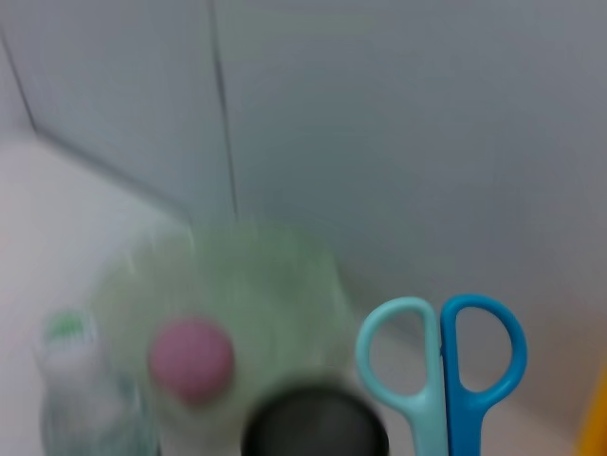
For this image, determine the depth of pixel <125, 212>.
It's roughly 0.634 meters from the lens.
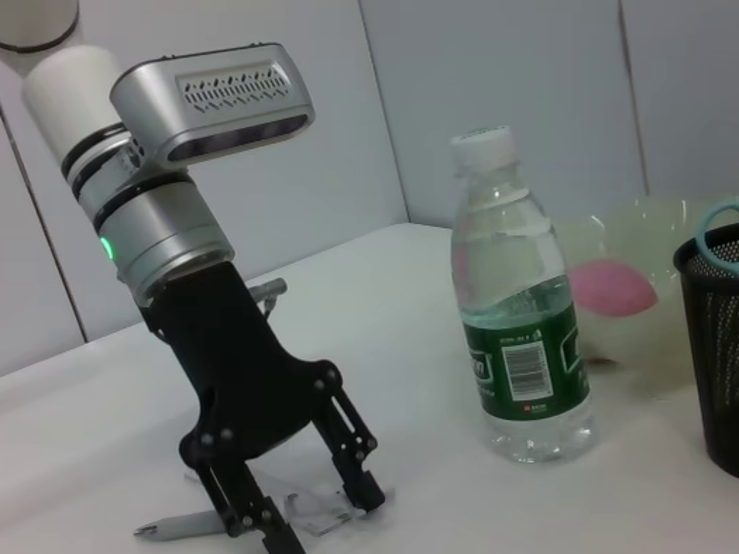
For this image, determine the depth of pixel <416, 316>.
It's roughly 0.719 meters from the lens.
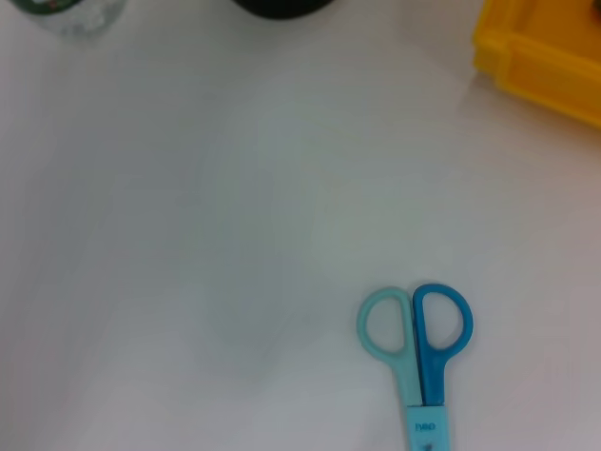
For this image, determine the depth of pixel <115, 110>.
It's roughly 0.322 meters from the lens.
